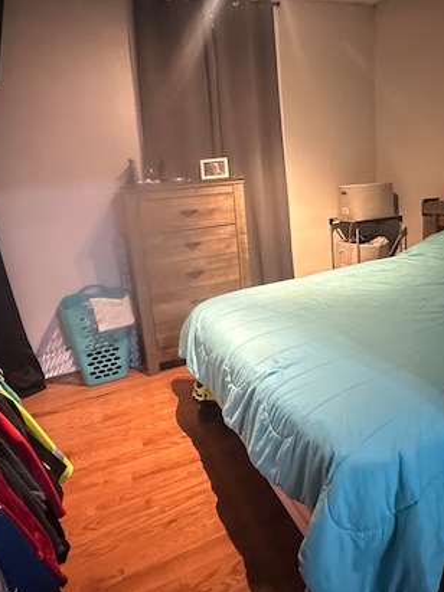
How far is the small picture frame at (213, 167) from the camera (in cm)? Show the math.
Endpoints: (199, 168), (229, 168)
True size ≈ 21.0 cm
Size in pixels = 229 - 199 = 30 px
Focal length ≈ 400 px
Distance = focal length * true size / size in pixels = 400 * 21.0 / 30 = 280.0 cm
